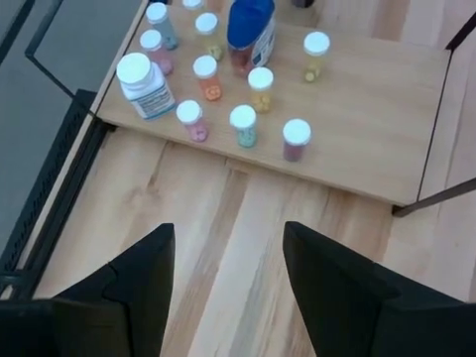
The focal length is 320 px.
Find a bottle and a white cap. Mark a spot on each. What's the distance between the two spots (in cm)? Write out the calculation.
Bottle: pixel (140, 75), depth: about 34.5 cm
White cap: pixel (297, 130), depth: about 31.8 cm
Gap across the image: about 17.2 cm
Depth gap = 34.5 - 31.8 = 2.7 cm
Total distance = sqrt(gap across the image^2 + depth gap^2) = sqrt(17.2^2 + 2.7^2) = 17.4 cm
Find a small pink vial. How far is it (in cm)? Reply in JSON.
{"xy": [188, 109], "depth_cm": 34.7}
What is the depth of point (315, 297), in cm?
8.2
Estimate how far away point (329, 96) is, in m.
0.39
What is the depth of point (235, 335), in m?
0.37
